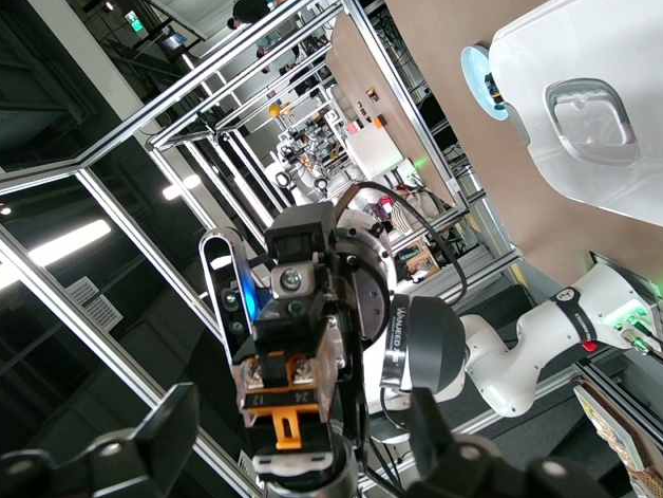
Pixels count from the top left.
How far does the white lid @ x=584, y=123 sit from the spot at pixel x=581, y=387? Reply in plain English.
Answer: That's roughly 174.6 centimetres.
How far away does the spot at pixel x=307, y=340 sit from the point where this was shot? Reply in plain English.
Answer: Somewhere near 16.2 centimetres.
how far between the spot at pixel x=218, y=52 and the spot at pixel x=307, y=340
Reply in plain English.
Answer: I'd say 144.3 centimetres.
